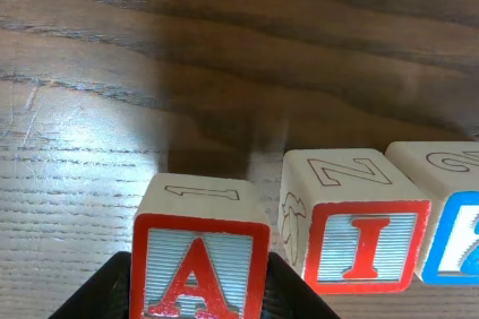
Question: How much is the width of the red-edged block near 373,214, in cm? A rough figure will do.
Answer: 3 centimetres.

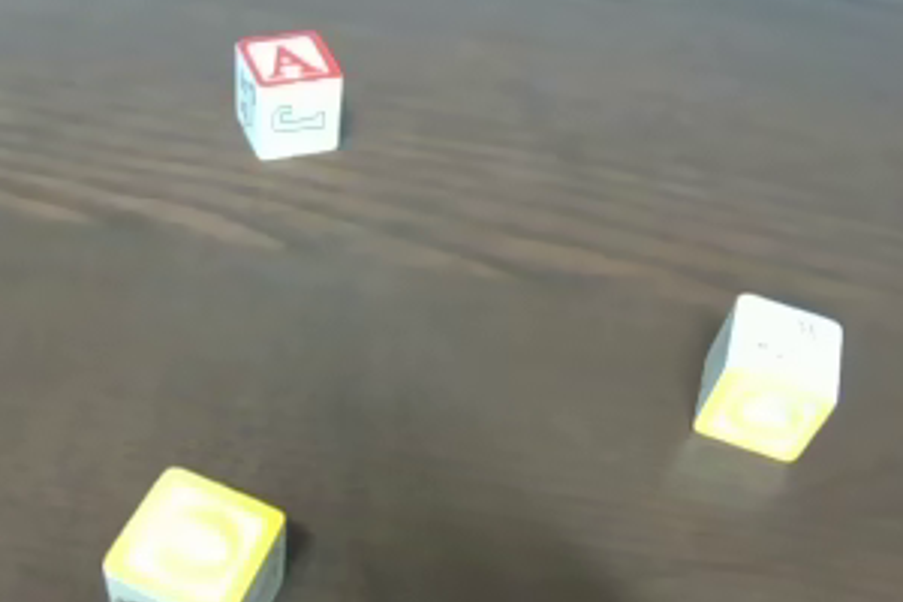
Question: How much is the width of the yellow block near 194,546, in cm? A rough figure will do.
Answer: 3 centimetres.

